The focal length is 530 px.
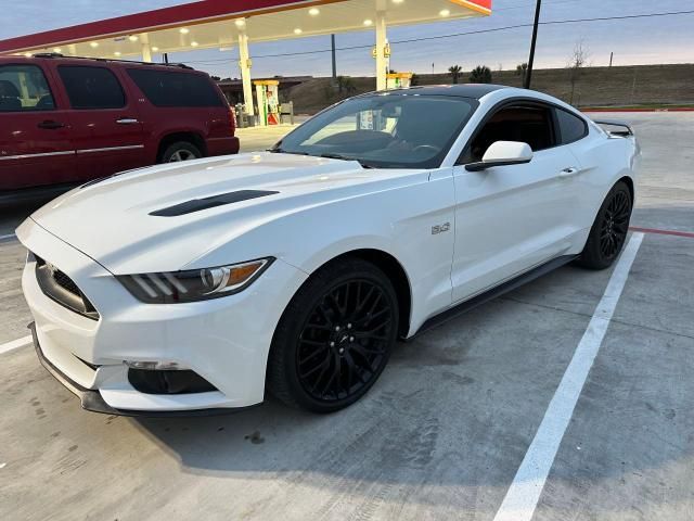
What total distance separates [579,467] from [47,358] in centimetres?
247

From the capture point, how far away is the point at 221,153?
27.1 ft

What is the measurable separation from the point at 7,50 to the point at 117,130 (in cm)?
3138

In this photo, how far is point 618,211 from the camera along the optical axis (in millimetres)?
4734

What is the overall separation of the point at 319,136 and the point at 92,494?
2756 millimetres

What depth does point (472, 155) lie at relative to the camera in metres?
3.21

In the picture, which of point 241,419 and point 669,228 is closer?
point 241,419

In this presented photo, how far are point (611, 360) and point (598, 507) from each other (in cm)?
131

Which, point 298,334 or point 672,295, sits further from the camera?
point 672,295

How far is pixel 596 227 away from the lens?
4.41m

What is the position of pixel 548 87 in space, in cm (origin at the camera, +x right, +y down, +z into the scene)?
(2713, -2333, 7088)

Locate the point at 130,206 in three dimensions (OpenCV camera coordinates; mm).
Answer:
(-1049, -260, 2549)

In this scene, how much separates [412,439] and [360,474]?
1.12 ft

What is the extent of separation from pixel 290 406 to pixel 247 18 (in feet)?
70.0

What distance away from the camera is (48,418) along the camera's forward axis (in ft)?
8.70

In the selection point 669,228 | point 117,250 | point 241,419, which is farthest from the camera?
point 669,228

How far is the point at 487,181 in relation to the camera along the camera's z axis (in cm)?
315

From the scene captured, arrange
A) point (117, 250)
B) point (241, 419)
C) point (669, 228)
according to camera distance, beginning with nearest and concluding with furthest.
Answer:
1. point (117, 250)
2. point (241, 419)
3. point (669, 228)

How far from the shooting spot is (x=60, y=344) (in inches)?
91.7

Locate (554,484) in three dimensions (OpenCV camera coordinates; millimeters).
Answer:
(865, 932, 2188)

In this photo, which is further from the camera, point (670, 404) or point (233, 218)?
point (670, 404)

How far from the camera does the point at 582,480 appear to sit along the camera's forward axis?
221cm

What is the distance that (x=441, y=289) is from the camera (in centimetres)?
301
